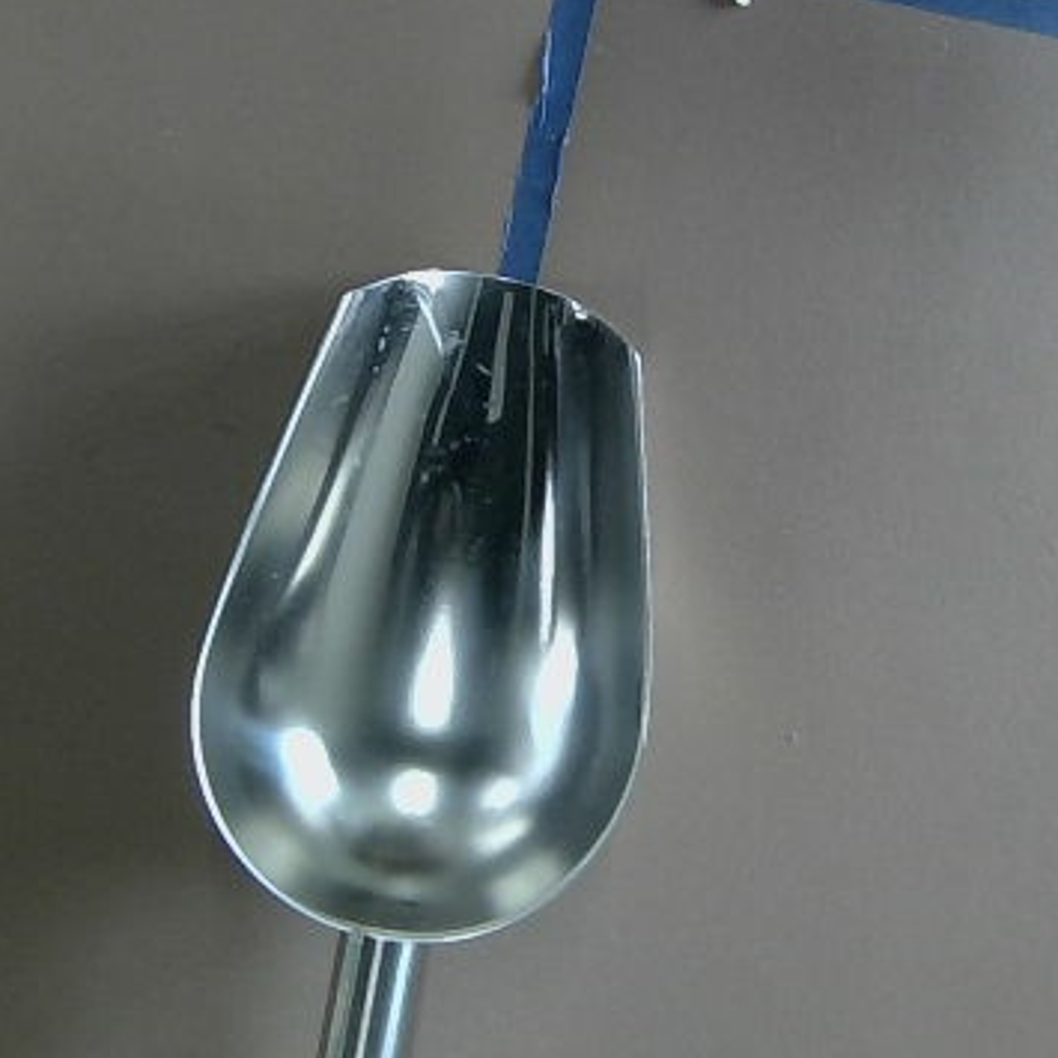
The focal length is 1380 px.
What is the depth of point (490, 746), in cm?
30.6
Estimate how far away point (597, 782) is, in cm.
30.9
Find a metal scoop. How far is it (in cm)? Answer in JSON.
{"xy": [421, 689], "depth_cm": 30.6}
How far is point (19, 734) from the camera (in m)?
0.33
